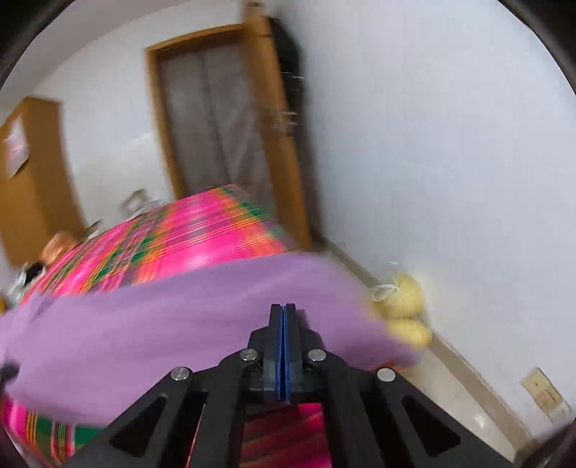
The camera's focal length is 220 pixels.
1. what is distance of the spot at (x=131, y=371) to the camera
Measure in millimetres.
Approx. 101 millimetres.
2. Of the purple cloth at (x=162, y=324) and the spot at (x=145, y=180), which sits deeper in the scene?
The spot at (x=145, y=180).
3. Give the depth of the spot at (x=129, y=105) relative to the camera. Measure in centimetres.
Approx. 114.4 centimetres.
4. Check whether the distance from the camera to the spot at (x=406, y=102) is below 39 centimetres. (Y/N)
N.
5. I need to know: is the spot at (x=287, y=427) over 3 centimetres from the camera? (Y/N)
Y.
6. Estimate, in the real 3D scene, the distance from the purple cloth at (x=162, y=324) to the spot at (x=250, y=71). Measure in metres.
Approx. 1.948 metres.
